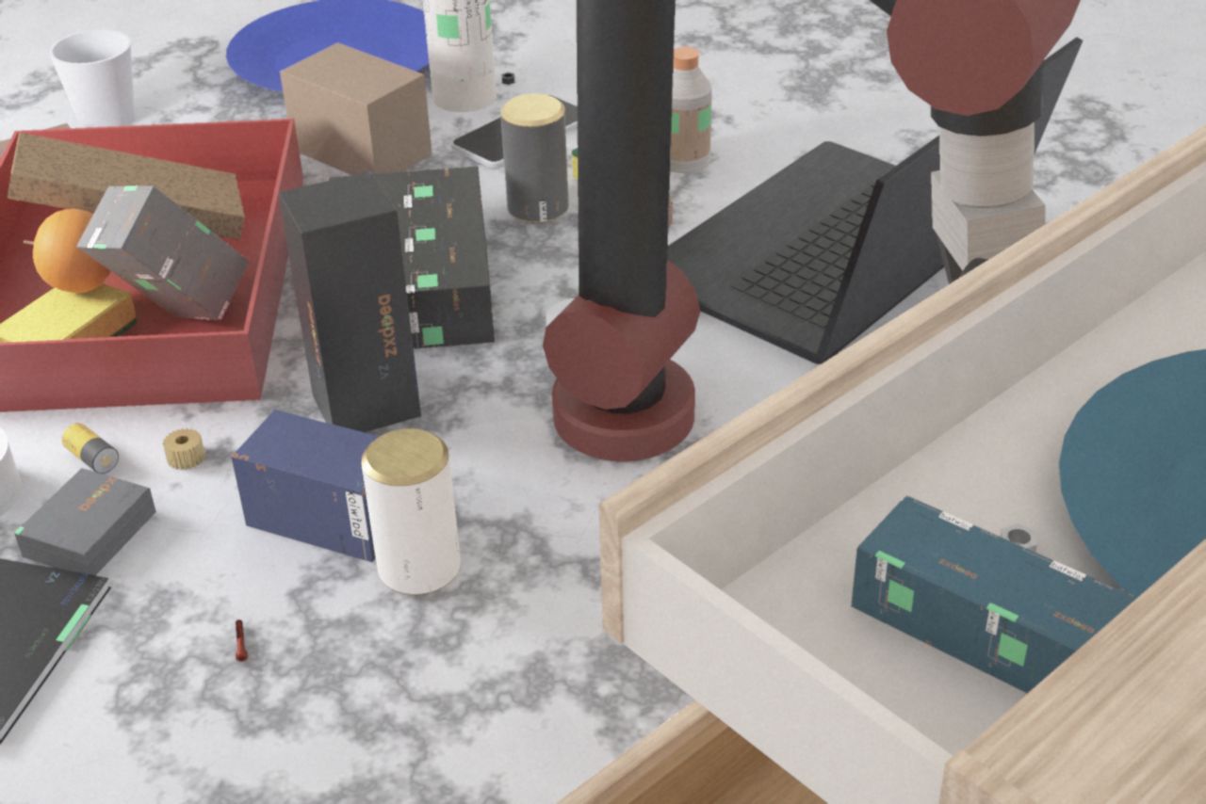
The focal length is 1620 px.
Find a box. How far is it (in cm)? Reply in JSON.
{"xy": [357, 111], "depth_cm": 173.0}
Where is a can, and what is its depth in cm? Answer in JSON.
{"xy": [535, 158], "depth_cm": 165.5}
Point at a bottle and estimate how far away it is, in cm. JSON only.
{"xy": [690, 114], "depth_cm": 173.8}
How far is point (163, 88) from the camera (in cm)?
197.4
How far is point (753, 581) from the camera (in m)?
0.753
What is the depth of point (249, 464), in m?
1.293
